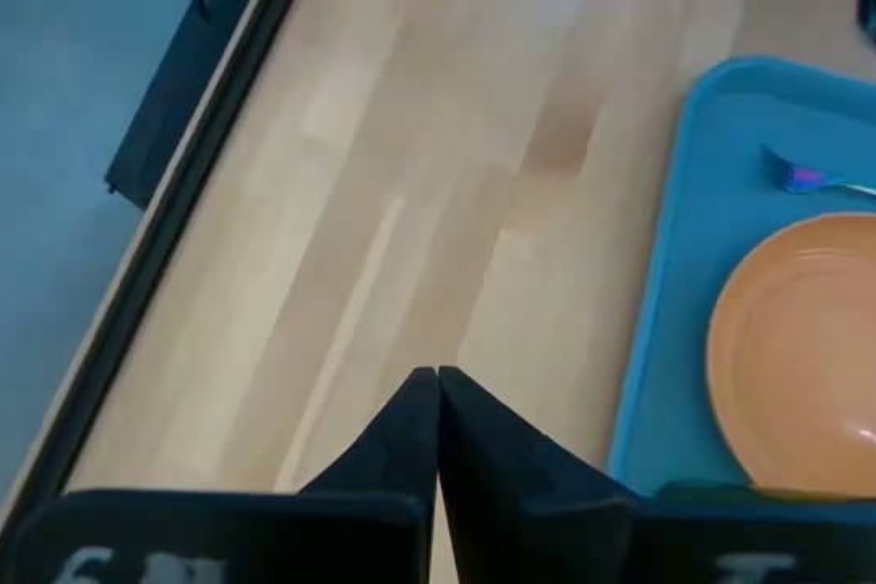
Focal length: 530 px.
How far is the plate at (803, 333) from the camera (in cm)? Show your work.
Physical size ≈ 20.5 cm
Opposite edges: (802, 223), (802, 489)
Apparent size = 489 - 223 = 266 px
Depth = focal length × physical size / apparent size = 530 × 20.5 / 266 = 40.8 cm
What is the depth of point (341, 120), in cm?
45.8
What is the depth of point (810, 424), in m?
0.397
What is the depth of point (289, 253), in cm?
43.3
